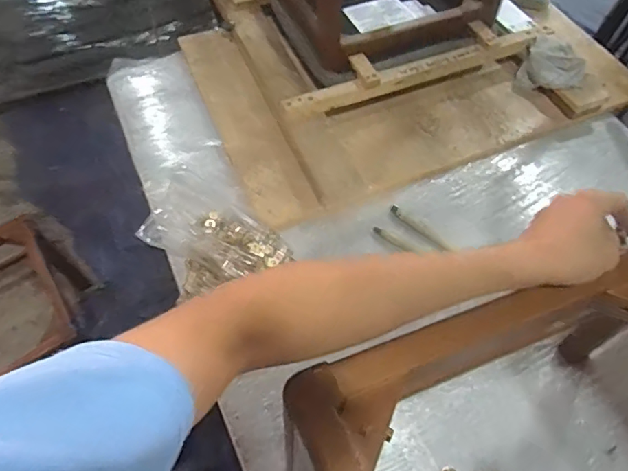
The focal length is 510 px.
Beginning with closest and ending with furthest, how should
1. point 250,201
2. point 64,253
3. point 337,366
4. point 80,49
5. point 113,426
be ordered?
point 113,426
point 337,366
point 250,201
point 64,253
point 80,49

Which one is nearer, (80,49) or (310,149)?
(310,149)

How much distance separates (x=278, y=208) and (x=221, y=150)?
7.96 inches

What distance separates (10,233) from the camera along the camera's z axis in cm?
134.1

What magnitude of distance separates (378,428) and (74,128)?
216.3 centimetres

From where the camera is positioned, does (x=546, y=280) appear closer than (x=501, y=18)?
Yes

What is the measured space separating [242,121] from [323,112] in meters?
0.176

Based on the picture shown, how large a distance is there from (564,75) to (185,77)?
0.848 meters

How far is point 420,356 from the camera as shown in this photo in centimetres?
39.4

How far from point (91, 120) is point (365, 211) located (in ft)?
5.447

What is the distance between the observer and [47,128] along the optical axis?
7.004 ft

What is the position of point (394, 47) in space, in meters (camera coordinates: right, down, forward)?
(0.172, -0.405, 1.072)

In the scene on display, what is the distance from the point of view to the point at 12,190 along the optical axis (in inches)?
82.39

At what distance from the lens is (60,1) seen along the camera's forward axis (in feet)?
6.342

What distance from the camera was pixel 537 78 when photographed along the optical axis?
1101 millimetres

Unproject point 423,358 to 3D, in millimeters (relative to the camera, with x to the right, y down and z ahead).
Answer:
(85, 95, 393)

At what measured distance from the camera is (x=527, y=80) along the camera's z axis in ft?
3.659

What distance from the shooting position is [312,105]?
1.030 metres

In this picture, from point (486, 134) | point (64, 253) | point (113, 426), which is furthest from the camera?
point (64, 253)

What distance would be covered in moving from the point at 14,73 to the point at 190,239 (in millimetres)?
1659

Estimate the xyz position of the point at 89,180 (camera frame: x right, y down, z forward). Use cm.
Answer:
(-93.6, -23.0, 214.8)

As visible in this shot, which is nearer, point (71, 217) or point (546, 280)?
point (546, 280)

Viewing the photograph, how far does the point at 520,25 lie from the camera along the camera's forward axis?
1.166 meters
